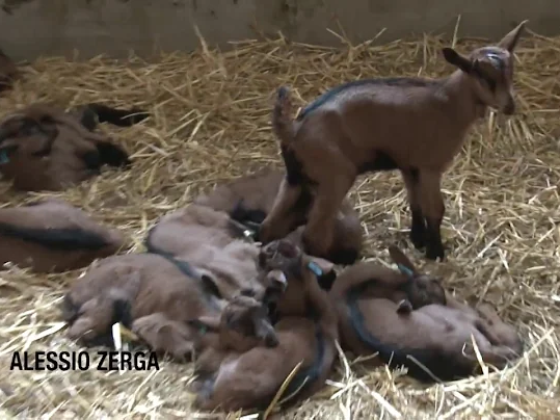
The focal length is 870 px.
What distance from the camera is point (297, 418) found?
2475 mm

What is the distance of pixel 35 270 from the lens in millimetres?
3239

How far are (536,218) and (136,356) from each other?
170 cm

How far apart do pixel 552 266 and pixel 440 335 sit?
77cm

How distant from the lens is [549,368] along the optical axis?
8.64ft

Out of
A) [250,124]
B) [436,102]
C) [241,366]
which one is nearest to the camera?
[241,366]

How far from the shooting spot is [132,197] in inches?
151

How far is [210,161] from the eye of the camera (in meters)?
4.07

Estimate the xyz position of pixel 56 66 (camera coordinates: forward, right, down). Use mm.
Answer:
(4948, -1262, -814)

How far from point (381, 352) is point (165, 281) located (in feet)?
2.47

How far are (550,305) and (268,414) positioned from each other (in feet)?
3.67

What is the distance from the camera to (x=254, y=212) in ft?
11.3

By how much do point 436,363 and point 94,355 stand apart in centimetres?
109

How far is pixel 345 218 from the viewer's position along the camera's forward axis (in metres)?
3.24

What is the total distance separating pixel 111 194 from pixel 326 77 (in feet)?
4.47

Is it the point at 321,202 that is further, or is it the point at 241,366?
the point at 321,202

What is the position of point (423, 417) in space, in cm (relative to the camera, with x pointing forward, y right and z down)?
(245, 41, 59)

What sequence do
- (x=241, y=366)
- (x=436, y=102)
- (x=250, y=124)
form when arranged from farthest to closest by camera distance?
(x=250, y=124) → (x=436, y=102) → (x=241, y=366)

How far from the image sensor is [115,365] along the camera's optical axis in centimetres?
274

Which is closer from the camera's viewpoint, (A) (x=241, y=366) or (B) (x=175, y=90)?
(A) (x=241, y=366)

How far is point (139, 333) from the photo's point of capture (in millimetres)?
2801

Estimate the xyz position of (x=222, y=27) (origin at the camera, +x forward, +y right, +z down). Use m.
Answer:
(4.90, -0.32, -1.03)
